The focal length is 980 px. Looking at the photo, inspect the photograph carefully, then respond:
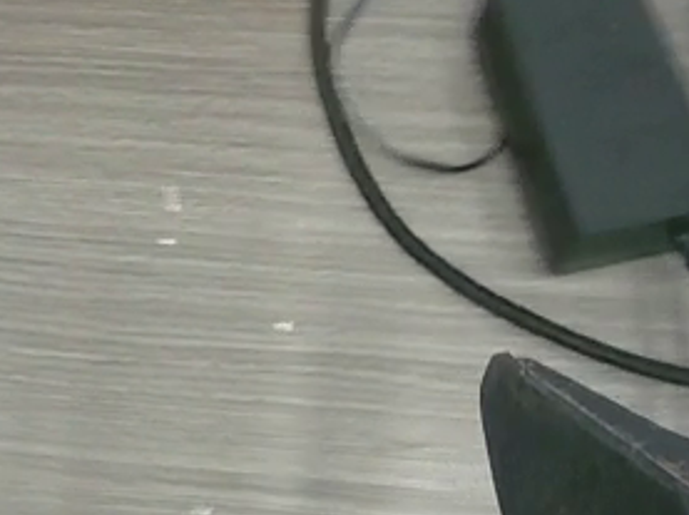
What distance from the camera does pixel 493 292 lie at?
14.46 inches

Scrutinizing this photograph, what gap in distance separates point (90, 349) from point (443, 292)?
13.1cm

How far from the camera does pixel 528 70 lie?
357 mm

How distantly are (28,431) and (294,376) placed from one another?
9.8cm

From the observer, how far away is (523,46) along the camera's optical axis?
1.178 feet

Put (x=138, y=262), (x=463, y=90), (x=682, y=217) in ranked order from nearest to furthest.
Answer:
(x=682, y=217)
(x=138, y=262)
(x=463, y=90)

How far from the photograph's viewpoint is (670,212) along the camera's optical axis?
341 mm

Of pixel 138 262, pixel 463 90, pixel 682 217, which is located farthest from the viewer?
pixel 463 90

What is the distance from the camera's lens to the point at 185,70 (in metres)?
0.39

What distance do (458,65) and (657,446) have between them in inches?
12.11

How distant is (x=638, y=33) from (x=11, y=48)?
0.799ft

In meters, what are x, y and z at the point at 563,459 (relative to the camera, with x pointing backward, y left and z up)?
(-0.122, -0.026, -0.024)

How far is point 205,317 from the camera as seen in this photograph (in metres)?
0.36

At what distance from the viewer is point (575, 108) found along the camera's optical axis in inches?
13.86

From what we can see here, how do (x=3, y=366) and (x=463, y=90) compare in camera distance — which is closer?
(x=3, y=366)

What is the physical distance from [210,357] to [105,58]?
0.13 m

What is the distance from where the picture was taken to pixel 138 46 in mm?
395

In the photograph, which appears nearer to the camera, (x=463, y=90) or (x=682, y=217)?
(x=682, y=217)

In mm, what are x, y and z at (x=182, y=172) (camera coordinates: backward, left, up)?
(-377, 63, 33)

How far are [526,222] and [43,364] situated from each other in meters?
0.19

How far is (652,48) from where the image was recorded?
1.191ft

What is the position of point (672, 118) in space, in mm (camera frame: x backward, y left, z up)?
(-354, -112, 48)
